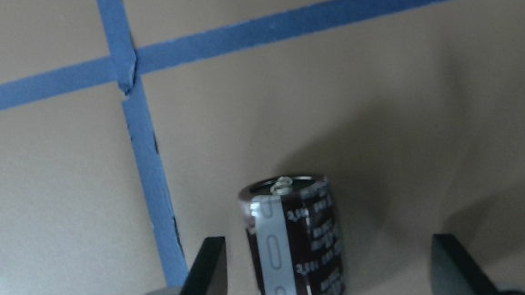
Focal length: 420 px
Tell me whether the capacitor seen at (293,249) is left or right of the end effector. Left
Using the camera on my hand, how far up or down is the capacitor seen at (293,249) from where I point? Up: 1.8 centimetres
